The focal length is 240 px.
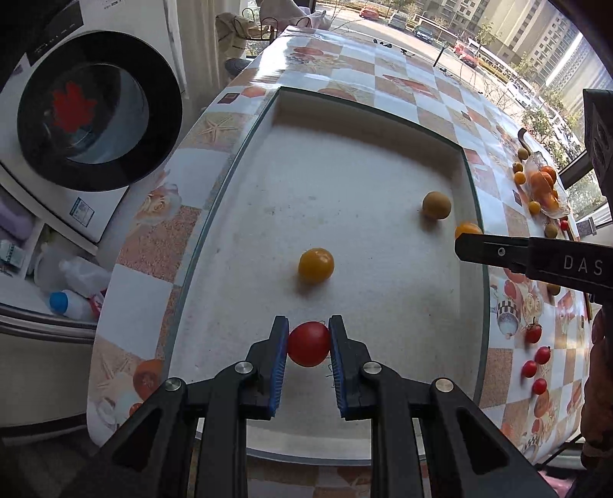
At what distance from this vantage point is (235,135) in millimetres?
203

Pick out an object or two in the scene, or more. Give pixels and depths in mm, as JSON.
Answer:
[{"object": "red tomato", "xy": [308, 344], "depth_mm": 109}]

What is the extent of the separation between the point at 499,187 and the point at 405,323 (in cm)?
26.3

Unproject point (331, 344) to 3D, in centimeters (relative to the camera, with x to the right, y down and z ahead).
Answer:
(1.0, 3.7, 10.2)

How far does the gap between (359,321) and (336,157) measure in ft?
0.481

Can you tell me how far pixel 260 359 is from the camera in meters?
0.084

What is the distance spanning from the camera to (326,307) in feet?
0.518

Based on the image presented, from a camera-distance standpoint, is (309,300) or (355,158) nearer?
(309,300)

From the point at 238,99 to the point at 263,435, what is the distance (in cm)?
32.8

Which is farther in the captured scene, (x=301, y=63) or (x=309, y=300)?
(x=301, y=63)

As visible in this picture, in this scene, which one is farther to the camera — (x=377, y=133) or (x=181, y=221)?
(x=377, y=133)

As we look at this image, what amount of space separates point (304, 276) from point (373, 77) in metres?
0.345

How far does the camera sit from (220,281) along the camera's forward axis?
0.156 m

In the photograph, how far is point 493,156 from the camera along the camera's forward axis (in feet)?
0.881

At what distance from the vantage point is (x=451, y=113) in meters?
0.284

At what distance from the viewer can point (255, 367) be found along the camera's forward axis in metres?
0.076

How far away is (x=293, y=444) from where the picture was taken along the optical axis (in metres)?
0.117

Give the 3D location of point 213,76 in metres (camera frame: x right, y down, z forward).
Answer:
(-0.421, -0.820, 0.742)
